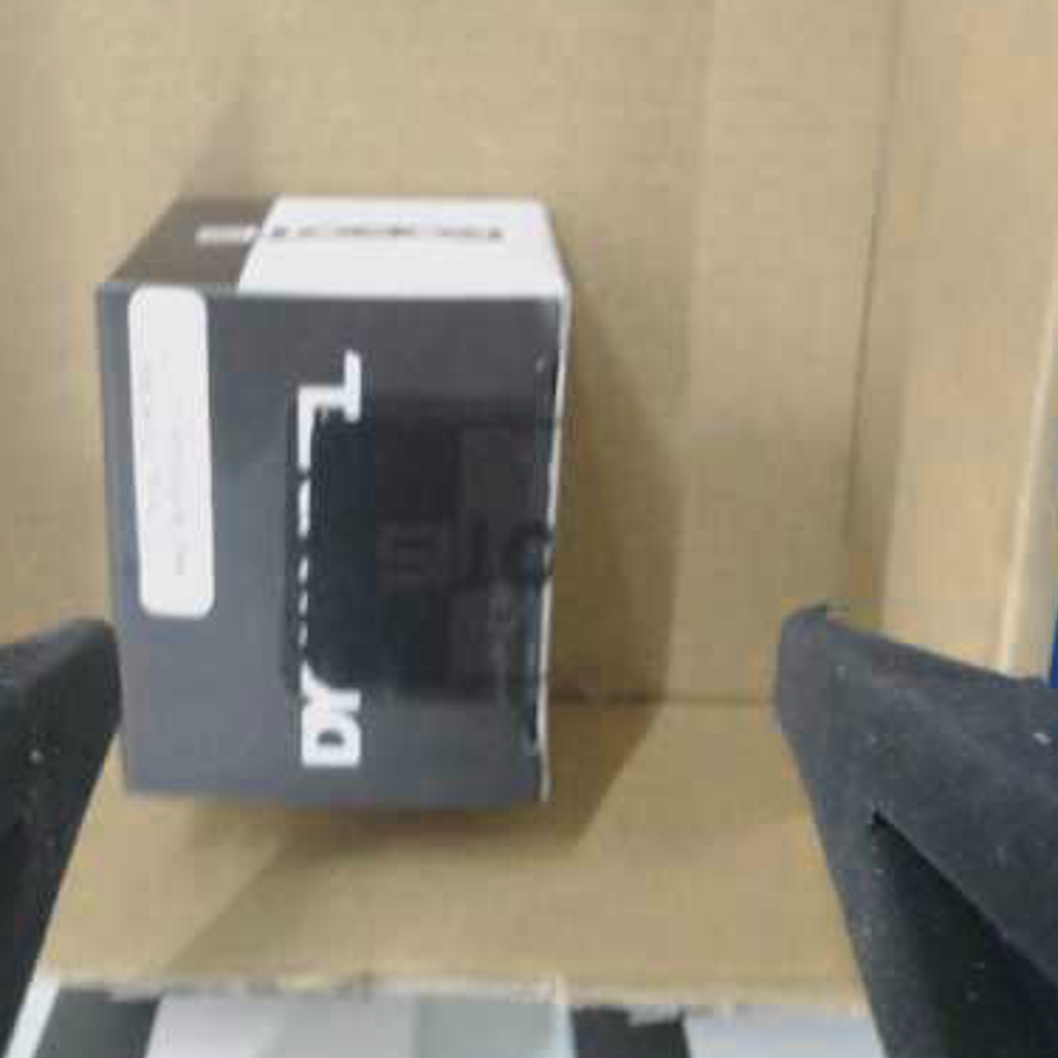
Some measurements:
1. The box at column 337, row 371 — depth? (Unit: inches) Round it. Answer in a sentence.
Looking through the camera, the box at column 337, row 371 is about 7 inches away.
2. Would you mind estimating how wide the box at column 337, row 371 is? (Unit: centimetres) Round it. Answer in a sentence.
A grasp on the box at column 337, row 371 requires a jaw opening of about 5 centimetres.
